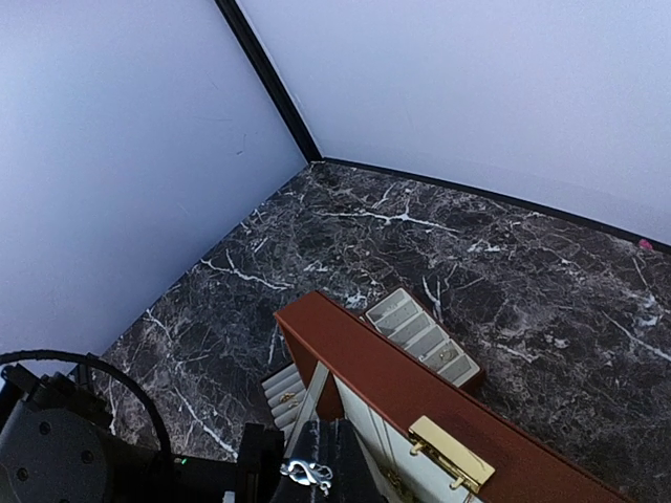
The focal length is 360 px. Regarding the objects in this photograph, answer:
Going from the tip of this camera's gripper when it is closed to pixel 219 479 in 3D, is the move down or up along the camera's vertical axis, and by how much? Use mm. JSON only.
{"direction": "down", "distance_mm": 84}

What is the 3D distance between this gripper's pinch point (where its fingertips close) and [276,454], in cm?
13.5

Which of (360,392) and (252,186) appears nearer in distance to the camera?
(360,392)

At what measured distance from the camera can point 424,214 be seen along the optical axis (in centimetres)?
53.3

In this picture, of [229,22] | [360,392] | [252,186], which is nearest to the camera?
[360,392]

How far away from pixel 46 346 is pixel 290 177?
716 mm

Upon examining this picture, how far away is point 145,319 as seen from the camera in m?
0.670

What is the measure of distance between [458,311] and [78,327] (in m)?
0.756

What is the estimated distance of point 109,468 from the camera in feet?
0.379

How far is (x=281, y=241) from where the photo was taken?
65.0cm

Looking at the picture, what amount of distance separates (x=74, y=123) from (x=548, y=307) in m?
0.812

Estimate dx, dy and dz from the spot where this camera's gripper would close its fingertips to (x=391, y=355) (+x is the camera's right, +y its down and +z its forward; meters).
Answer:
(0.027, -0.008, 0.052)

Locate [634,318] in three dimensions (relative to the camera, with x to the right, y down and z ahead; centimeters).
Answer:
(32.1, 6.8, 27.3)

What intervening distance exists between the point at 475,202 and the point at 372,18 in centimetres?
31.3

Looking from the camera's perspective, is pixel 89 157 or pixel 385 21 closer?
pixel 385 21

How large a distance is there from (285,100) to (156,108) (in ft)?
0.965

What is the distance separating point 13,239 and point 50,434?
65.1cm

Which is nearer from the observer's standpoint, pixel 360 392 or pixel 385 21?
pixel 360 392

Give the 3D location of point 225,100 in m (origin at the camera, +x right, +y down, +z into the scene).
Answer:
(-0.218, -0.333, 0.717)

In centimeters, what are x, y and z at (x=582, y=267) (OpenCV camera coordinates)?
(29.8, 1.8, 34.4)

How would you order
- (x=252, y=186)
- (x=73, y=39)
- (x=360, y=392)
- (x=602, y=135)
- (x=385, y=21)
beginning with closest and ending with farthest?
(x=360, y=392) → (x=602, y=135) → (x=385, y=21) → (x=73, y=39) → (x=252, y=186)

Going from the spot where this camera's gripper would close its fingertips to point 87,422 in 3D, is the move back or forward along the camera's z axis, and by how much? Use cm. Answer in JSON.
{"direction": "forward", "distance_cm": 3.1}

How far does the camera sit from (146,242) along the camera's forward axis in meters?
0.706

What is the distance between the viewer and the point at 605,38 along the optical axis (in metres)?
0.234

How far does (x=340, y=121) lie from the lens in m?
0.708

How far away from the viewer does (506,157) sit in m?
0.453

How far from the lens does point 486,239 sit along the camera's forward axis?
444mm
